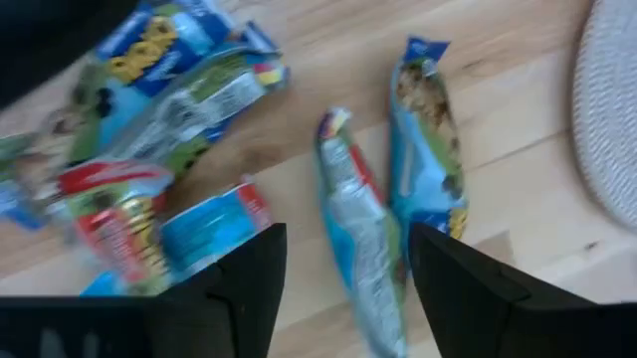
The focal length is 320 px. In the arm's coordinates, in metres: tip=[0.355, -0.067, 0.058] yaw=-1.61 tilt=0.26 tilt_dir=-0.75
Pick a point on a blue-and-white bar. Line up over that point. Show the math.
Blue-and-white bar: at (355, 234)
Where the gripper would land: (329, 211)
Offset right in the image ≈ 0.012 m
Offset up in the image ≈ -0.011 m
Image right, in the arm's axes = (cos(yaw), sin(yaw)) = (cos(-1.61), sin(-1.61)) = (-0.039, -0.999)
Image up, in the arm's axes = (-sin(yaw), cos(yaw)) = (0.999, -0.039)
Move = offset right · image right + offset up · image up = 0.012 · (-0.039, -0.999) + (-0.011) · (0.999, -0.039) = (-0.011, -0.012) m
Target = tip + move = (0.355, -0.067) + (-0.011, -0.012) = (0.344, -0.079) m
Length of the move = √((-0.011)² + (-0.012)²) = 0.016 m
Already lined up (within 0.02 m)? 0.016 < 0.02, so yes
